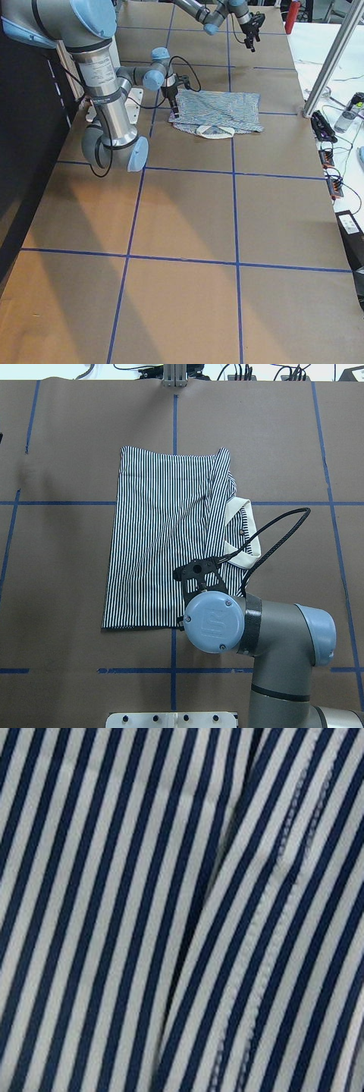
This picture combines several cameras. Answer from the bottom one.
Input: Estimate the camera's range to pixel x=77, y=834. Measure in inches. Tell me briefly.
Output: The distance between the lens and pixel x=77, y=834 is 7.3 inches.
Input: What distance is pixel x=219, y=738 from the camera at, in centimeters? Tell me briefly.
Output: Relative to the camera, pixel x=219, y=738 sits at a depth of 19.3 centimeters.
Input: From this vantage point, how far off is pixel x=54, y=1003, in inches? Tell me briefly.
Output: Pixel x=54, y=1003 lies at roughly 7.2 inches from the camera.
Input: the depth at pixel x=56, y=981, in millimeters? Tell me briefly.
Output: The camera sees pixel x=56, y=981 at a depth of 185 millimeters.
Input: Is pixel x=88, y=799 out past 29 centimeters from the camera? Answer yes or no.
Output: no
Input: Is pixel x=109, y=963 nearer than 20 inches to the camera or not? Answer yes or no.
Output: yes
